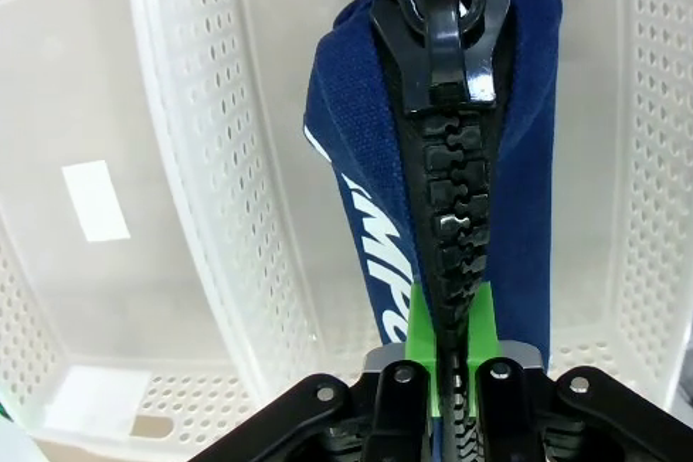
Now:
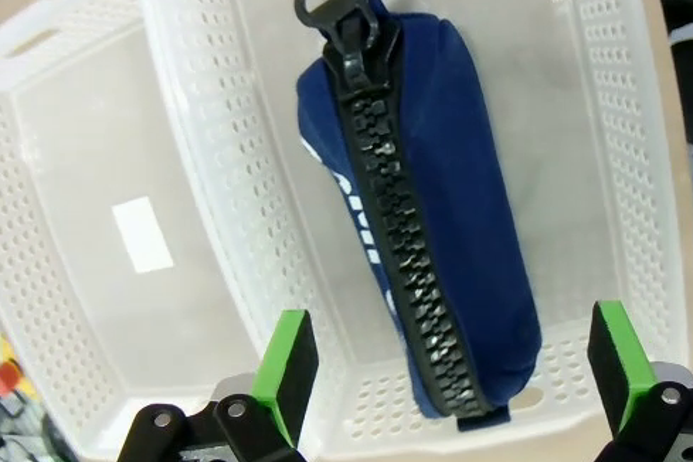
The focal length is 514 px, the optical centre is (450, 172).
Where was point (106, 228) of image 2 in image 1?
[55, 190]
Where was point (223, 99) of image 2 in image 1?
[213, 73]
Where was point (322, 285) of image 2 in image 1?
[300, 275]
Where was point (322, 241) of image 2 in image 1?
[305, 230]
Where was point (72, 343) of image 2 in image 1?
[15, 312]
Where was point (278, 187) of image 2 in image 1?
[263, 171]
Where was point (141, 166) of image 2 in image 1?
[99, 126]
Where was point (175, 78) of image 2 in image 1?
[161, 53]
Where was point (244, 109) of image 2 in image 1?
[234, 82]
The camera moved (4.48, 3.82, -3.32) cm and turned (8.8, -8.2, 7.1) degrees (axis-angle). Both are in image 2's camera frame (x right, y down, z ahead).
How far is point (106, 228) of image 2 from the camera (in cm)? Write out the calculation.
Match in image 1: (55, 190)
Lens distortion: too large to triangulate
Depth ≈ 30.5 cm
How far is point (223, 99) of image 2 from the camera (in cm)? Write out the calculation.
Match in image 1: (213, 73)
Lens distortion: too large to triangulate
Depth ≈ 24.6 cm
